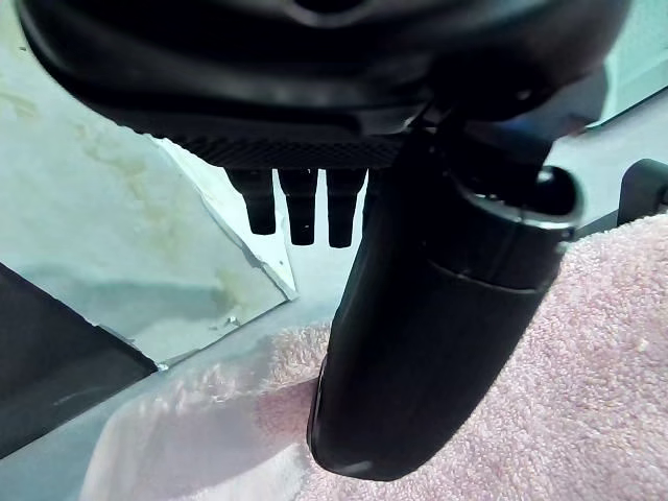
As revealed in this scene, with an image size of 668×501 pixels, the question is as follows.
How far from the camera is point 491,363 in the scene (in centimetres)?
6.7

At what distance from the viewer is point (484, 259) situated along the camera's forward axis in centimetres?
5.4

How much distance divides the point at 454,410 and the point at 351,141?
62 mm

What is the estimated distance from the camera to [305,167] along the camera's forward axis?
75mm

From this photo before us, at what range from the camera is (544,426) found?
125 mm

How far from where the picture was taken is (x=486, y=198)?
0.052 metres

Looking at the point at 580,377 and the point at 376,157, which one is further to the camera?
the point at 580,377

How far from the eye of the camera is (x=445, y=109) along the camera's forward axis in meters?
0.052

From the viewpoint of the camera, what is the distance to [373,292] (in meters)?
0.067

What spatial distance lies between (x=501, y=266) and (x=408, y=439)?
49 millimetres

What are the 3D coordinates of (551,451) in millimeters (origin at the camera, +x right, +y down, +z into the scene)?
(77, 70, 120)

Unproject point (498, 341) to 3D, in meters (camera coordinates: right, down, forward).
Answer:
(0.031, 0.016, 0.065)

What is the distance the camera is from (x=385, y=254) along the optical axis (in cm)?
6.2

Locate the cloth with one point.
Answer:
(594,355)

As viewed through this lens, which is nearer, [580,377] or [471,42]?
[471,42]

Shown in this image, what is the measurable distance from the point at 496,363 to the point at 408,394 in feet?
0.065

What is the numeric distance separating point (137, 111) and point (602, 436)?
0.169m

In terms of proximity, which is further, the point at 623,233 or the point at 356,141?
the point at 623,233
